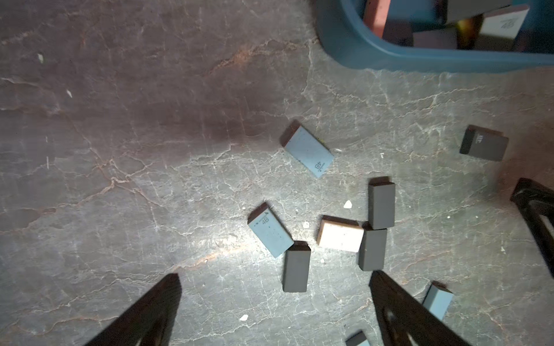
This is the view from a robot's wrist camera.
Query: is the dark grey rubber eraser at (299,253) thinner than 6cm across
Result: yes
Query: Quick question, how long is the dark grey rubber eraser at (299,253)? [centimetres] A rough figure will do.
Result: 5
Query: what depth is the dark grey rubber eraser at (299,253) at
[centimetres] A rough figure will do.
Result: 20
